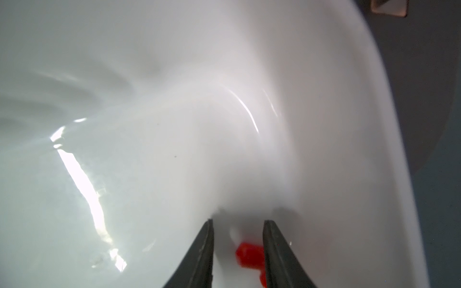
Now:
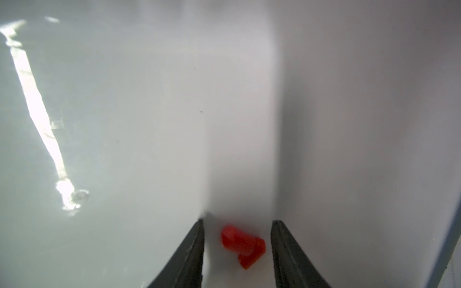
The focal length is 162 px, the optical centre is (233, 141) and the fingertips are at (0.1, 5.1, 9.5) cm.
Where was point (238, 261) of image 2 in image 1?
[259, 281]
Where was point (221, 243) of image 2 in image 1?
[237, 263]
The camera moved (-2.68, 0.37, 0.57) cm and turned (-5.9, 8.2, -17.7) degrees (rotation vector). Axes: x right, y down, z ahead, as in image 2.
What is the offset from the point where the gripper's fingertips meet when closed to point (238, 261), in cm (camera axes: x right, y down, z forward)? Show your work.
Same point in image 1: (259, 281)
Lens distortion: small, but non-square pixels can throw off triangulation
Depth by eye ~ 11.3 cm
Right of the camera ~ 0.3 cm
Down from the camera ~ 7.8 cm
From the fingertips = (right, down, depth) - fingertips = (0.3, 7.8, 11.3) - (0.1, 5.1, 9.5) = (0.2, 2.7, 1.8) cm
Would the fingertips close on that exact spot? no
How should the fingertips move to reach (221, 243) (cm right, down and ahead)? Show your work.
Same point in image 1: (237, 263)
Lens distortion: small
With the camera's turn undone = (237, 263) rotated by (5.9, -8.2, 17.7) degrees = (181, 233)
Disparity in x = 181 - 221 = -40 px
Pixels from centre = 181 - 233 = -52 px
Depth = (focal length * move right - pixels from centre * move ahead) / disparity = (162 * (-2.68) - (-52) * 0.57) / (-40) = (-434.16 - (-29.64)) / (-40) = -404.52 / (-40) = 10.1 cm
Right of the camera ~ -0.8 cm
Down from the camera ~ 6.0 cm
From the fingertips = (right, down, depth) - fingertips = (-0.8, 6.0, 10.1) - (0.1, 5.1, 9.5) = (-0.9, 0.9, 0.6) cm
Would the fingertips close on that exact spot? maybe
